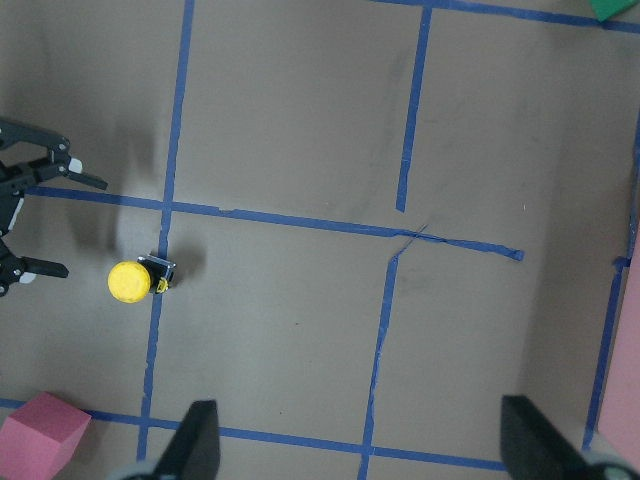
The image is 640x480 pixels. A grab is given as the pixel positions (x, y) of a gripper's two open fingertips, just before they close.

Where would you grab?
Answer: [[129, 250], [150, 306]]

